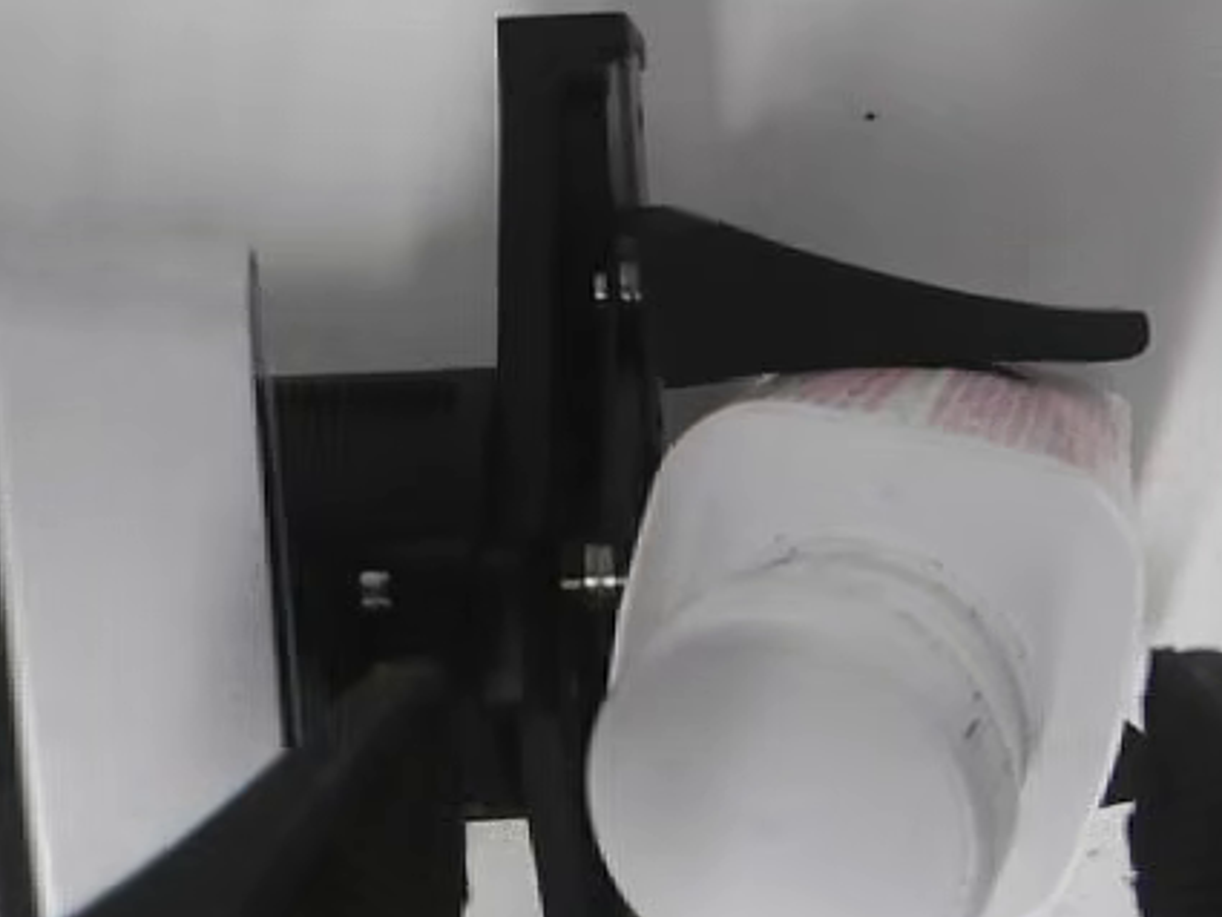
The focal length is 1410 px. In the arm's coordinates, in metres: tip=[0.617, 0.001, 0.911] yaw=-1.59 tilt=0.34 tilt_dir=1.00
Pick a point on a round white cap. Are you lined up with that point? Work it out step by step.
Round white cap: at (800, 777)
Spot straight below the gripper: (822, 729)
Gap right in the picture ≈ -0.002 m
Gap up in the picture ≈ -0.004 m
Picture right, in the arm's axes = (cos(yaw), sin(yaw)) = (cos(-1.59), sin(-1.59)) = (-0.019, -1.000)
Picture up, in the arm's axes = (-sin(yaw), cos(yaw)) = (1.000, -0.019)
Move = gap right × picture right + gap up × picture up = -0.002 × (-0.019, -1.000) + (-0.004) × (1.000, -0.019) = (-0.004, 0.002) m
Target = tip + move = (0.617, 0.001) + (-0.004, 0.002) = (0.613, 0.003) m
Length of the move = √((-0.004)² + 0.002²) = 0.004 m
Lined up (within 0.02 m)? 0.004 < 0.02, so yes
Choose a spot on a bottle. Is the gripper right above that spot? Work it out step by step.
Bottle: at (878, 659)
Spot straight below the gripper: (822, 729)
Gap right in the picture ≈ 0.005 m
Gap up in the picture ≈ 0.007 m
Picture right, in the arm's axes = (cos(yaw), sin(yaw)) = (cos(-1.59), sin(-1.59)) = (-0.019, -1.000)
Picture up, in the arm's axes = (-sin(yaw), cos(yaw)) = (1.000, -0.019)
Move = gap right × picture right + gap up × picture up = 0.005 × (-0.019, -1.000) + 0.007 × (1.000, -0.019) = (0.007, -0.005) m
Target = tip + move = (0.617, 0.001) + (0.007, -0.005) = (0.624, -0.004) m
Length of the move = √(0.007² + (-0.005)²) = 0.009 m
Lined up (within 0.02 m)? 0.009 < 0.02, so yes
